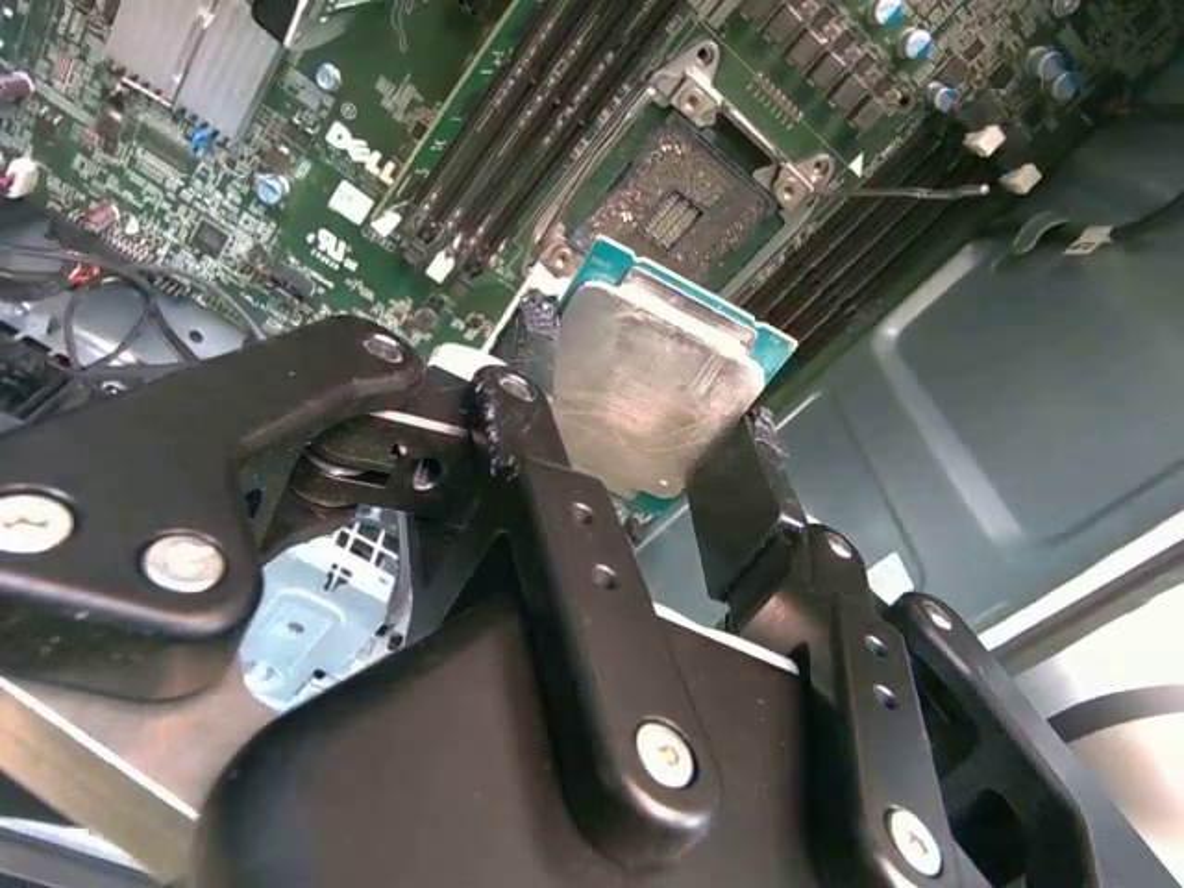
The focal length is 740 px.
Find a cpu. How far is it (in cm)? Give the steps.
Pixel: (652, 389)
Opposite edges: (557, 336), (725, 430)
Span in the image = √((725 - 557)² + (430 - 336)²) = 193 px
Real span ≈ 3.9 cm
Depth = focal length × real span / span in the image = 740 × 3.9 / 193 = 15.0 cm
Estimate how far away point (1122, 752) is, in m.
0.299
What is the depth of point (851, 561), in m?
0.118
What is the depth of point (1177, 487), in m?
0.165
